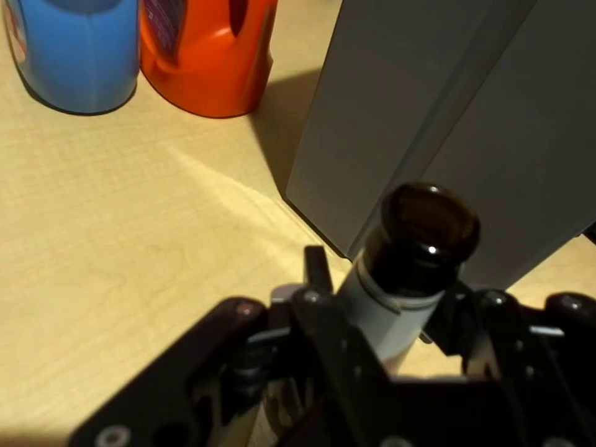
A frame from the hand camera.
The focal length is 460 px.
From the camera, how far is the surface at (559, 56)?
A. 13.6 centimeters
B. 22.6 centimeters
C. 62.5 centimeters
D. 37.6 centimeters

B

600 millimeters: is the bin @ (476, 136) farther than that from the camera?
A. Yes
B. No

B

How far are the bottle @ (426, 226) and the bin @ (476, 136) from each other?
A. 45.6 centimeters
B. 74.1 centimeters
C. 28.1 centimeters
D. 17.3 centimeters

D

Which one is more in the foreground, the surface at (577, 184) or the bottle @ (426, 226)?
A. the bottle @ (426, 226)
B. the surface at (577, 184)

A

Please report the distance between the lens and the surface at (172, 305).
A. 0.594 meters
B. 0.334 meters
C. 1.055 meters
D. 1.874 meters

B

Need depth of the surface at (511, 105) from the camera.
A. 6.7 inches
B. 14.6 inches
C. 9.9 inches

C

